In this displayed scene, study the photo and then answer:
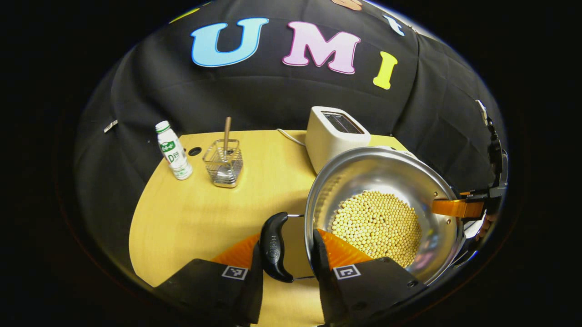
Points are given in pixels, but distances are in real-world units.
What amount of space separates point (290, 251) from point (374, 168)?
25.0 cm

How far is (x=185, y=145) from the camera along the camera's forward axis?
496 mm

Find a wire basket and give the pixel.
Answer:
(224, 163)

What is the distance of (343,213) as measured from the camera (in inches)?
7.77

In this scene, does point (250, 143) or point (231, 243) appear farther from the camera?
point (250, 143)

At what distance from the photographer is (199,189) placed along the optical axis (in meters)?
0.352

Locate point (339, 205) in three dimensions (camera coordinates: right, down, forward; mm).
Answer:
(68, 65, 206)

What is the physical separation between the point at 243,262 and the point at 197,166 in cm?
45.3

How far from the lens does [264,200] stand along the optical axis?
14.54 inches

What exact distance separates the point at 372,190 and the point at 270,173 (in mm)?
298

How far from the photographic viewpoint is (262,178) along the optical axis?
423 mm

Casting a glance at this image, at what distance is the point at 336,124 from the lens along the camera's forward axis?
394 mm

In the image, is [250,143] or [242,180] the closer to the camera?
[242,180]

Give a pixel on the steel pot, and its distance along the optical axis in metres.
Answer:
(386, 204), 0.211 metres

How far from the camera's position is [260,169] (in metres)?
0.450

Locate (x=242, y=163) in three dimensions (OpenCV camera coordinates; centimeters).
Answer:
(-15.3, -1.1, 41.9)

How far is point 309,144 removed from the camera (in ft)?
1.629

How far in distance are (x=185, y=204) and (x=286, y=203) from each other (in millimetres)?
279

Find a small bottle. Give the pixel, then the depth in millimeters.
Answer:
[173,151], 289 millimeters

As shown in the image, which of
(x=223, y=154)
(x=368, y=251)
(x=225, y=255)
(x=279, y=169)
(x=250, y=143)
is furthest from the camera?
(x=250, y=143)
